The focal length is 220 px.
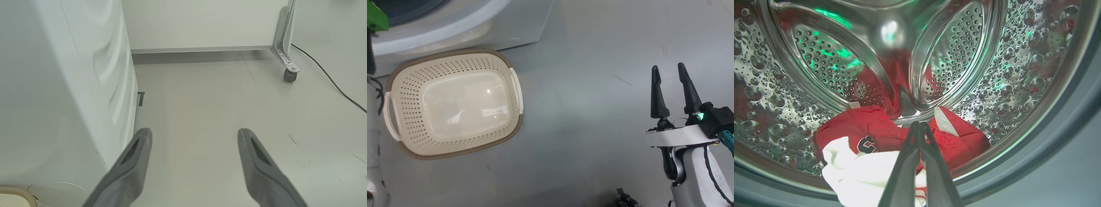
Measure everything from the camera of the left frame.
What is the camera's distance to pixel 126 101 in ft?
1.91

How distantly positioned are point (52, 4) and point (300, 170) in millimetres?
580

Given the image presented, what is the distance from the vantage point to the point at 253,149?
102 mm

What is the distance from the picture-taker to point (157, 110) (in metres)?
0.73

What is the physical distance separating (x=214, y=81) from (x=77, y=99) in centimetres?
64.4

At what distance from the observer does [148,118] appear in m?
0.71

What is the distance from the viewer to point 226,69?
940 mm

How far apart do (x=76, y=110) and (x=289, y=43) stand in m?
0.86

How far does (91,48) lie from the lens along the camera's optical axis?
1.191 feet

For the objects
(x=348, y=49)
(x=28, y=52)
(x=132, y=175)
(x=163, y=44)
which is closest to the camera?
(x=132, y=175)

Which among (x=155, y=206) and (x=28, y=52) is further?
(x=155, y=206)

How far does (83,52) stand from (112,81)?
0.15 metres

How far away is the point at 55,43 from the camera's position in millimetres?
243

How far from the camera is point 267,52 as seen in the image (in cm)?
105.8

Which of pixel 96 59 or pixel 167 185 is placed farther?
pixel 167 185

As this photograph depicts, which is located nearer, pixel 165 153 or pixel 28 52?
pixel 28 52

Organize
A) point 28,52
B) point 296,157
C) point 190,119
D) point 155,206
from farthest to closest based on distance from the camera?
point 190,119 → point 296,157 → point 155,206 → point 28,52

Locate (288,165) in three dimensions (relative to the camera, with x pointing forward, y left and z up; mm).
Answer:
(536, -266, -157)

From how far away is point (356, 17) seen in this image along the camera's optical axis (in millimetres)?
1454

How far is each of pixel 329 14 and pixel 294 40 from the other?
60.0 cm

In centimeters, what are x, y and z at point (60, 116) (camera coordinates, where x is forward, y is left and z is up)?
(29.0, 16.3, -1.8)

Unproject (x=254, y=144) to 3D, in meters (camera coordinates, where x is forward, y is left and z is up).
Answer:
(0.106, -0.035, -0.020)

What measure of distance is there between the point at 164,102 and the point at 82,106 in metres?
0.48
